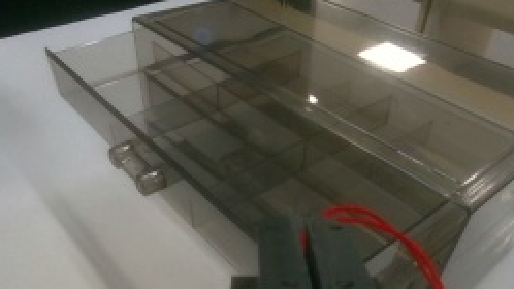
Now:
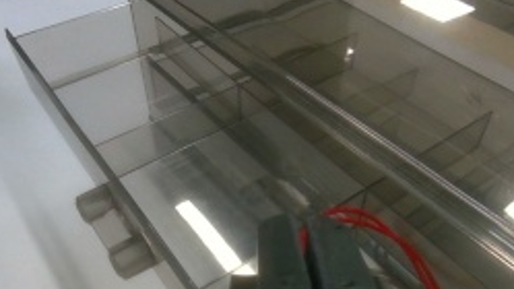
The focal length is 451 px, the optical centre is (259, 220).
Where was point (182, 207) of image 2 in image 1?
hidden
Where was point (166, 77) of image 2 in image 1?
[161, 86]
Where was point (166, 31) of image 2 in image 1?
[161, 53]
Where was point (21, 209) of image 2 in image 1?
[41, 195]
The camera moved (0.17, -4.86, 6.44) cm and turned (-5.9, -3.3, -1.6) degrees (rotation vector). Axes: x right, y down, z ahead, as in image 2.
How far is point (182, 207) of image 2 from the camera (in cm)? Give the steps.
Match in image 1: hidden, so can't triangulate
Depth ≈ 25.8 cm
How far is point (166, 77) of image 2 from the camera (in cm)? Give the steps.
Match in image 1: (161, 86)
Lens distortion: small
Corrected for the turn = (161, 86) rotated by (5.9, 3.3, 1.6) degrees = (189, 33)
Parallax in y = 33 − 77 = -44 px
Pixels from centre = 33 − 220 = -187 px
Depth = (focal length × move down − pixels from centre × move ahead) / parallax = (451 × (-4.86) − (-187) × 6.44) / (-44) = (-2191.86 − (-1204.28)) / (-44) = -987.58 / (-44) = 22.4 cm
